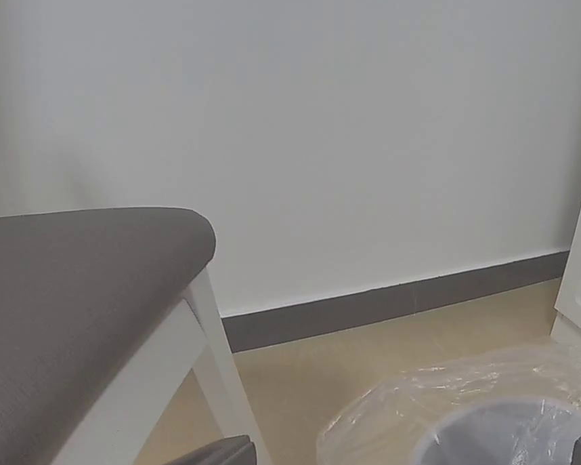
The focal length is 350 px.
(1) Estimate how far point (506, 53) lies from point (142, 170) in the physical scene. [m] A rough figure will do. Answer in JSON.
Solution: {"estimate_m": 0.72}
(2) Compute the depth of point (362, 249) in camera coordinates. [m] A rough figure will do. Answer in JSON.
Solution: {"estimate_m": 0.71}
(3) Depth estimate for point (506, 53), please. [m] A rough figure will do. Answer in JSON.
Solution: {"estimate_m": 0.58}
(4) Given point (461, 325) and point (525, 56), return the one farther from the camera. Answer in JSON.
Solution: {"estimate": "point (461, 325)"}
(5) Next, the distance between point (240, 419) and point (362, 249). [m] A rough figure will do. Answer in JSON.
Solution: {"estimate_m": 0.48}
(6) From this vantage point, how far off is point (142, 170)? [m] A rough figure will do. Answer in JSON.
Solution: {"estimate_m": 0.61}
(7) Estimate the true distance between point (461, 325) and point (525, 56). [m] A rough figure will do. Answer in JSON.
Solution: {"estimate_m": 0.63}
